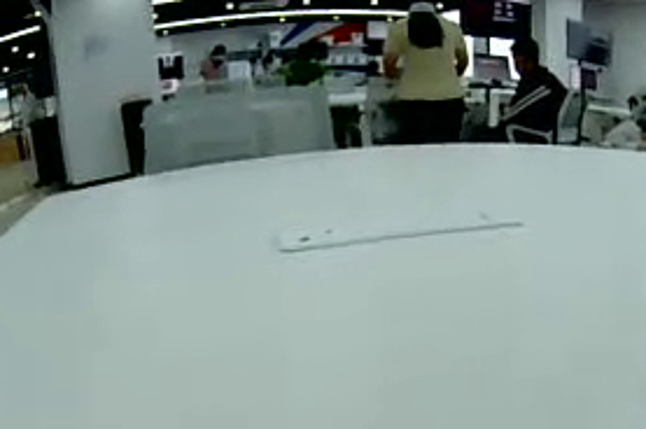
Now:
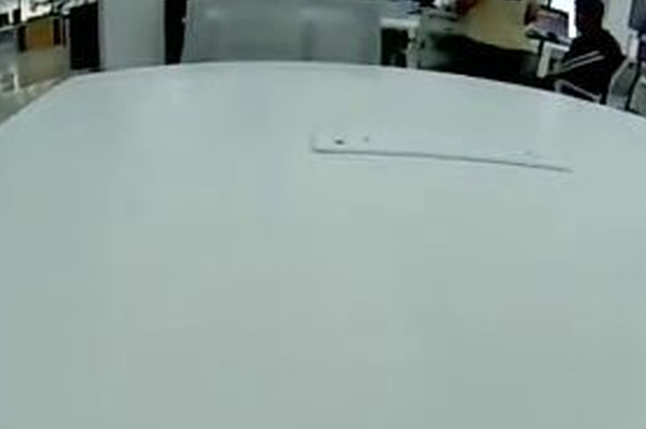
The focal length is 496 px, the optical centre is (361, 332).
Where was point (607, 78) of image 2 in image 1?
[555, 113]
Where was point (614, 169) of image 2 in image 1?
[570, 208]
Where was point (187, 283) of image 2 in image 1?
[184, 394]
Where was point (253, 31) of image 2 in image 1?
[209, 132]
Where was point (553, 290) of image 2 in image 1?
[521, 343]
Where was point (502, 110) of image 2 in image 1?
[456, 172]
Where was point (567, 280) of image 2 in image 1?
[533, 331]
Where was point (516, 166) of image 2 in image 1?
[474, 228]
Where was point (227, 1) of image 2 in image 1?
[181, 105]
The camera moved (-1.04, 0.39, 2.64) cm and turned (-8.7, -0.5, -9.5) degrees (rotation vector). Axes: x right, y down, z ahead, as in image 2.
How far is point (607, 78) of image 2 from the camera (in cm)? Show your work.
Same point in image 1: (555, 113)
Lens distortion: too large to triangulate
Depth ≈ 285.1 cm
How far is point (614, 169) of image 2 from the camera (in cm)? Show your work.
Same point in image 1: (570, 208)
Lens distortion: too large to triangulate
Depth ≈ 59.1 cm
